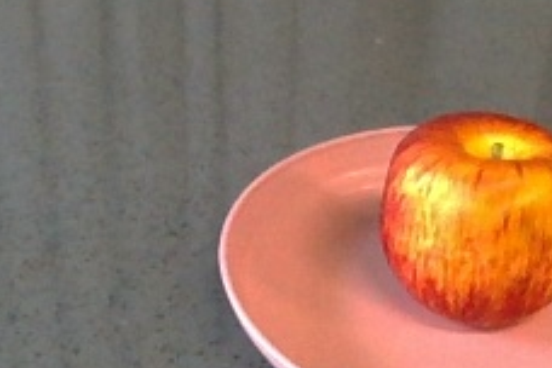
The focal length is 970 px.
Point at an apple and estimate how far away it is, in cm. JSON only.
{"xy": [485, 197], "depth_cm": 30.9}
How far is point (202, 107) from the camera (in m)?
0.506
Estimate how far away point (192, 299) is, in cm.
36.1
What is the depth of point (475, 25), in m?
0.618
